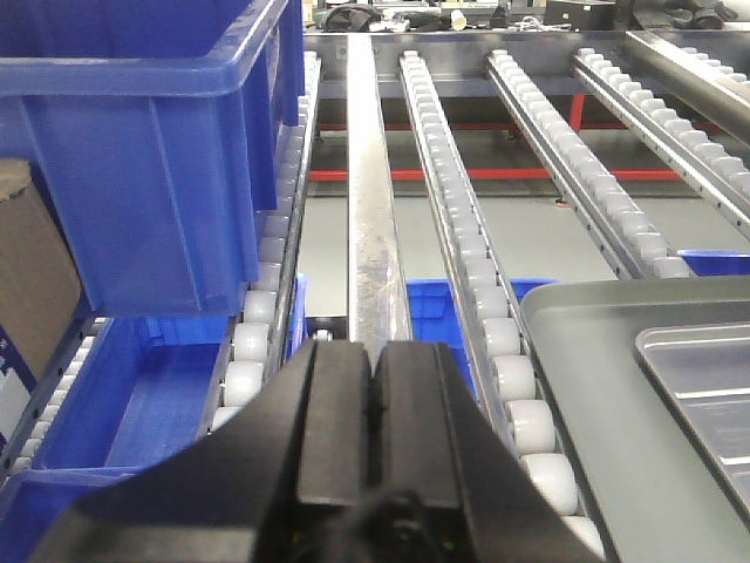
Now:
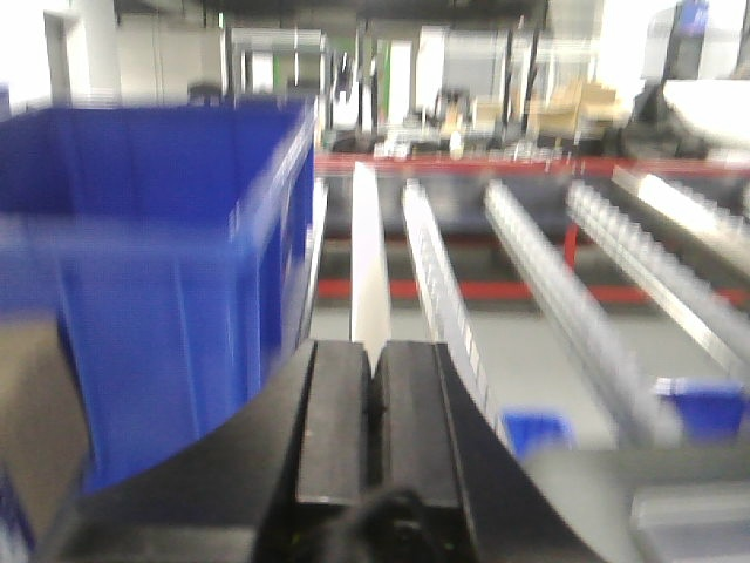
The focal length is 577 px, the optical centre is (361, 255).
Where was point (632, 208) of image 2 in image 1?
[643, 75]
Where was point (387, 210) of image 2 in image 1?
[384, 86]
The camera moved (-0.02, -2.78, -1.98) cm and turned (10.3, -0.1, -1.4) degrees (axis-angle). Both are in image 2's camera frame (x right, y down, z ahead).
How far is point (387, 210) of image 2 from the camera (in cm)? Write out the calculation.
Same point in image 1: (384, 86)
Lens distortion: small
With the camera's turn undone = (384, 86) rotated by (-10.3, 0.1, 1.4) degrees = (387, 195)
Disparity in y = 195 - 210 = -15 px
Pixels from centre = 195 - 255 = -60 px
Depth = (focal length * move down - pixels from centre * move ahead) / disparity = (577 * (-2.78) - (-60) * (-1.98)) / (-15) = (-1604.06 - 118.8) / (-15) = -1722.86 / (-15) = 114.9 cm
